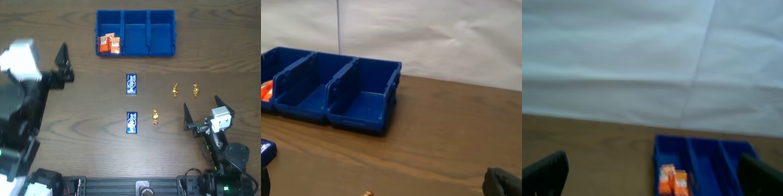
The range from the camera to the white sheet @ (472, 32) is 0.557 metres.
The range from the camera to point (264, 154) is 0.306 metres.
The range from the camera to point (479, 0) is 0.523 metres.
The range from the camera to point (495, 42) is 0.559 metres.
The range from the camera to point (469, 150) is 0.382 metres.
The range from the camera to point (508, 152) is 0.385 metres.
